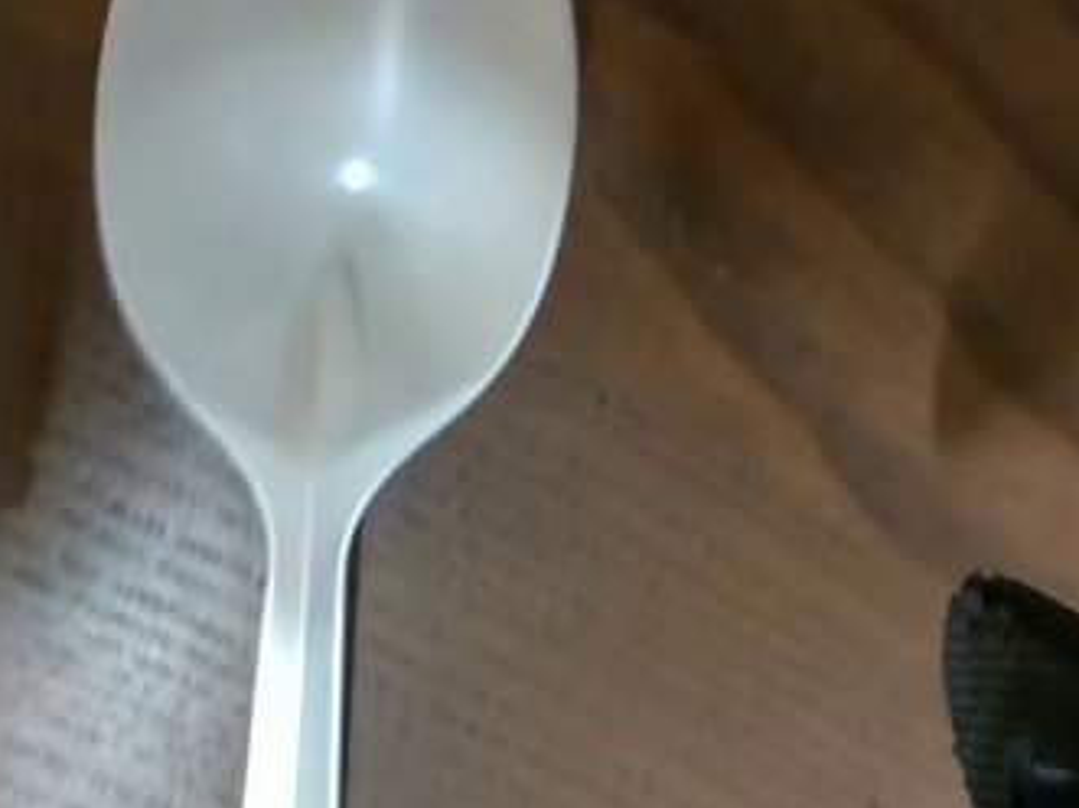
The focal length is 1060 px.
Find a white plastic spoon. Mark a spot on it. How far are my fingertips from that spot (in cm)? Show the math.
Where the fingertips would meet: at (428, 639), depth ≈ 9.5 cm
White plastic spoon: at (340, 34), depth ≈ 8.3 cm
Ahead = object depth − fingertip depth = 8.3 − 9.5 = -1.2 cm
Right of the fingertips ≈ -0.7 cm
Down from the fingertips ≈ -5.2 cm
Distance = √(ahead² + right² + down²) = √((-1.2)² + (-0.7)² + (-5.2)²) = 5.4 cm
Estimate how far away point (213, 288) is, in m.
0.09
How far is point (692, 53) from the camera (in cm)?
9.3
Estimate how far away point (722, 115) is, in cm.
9.6
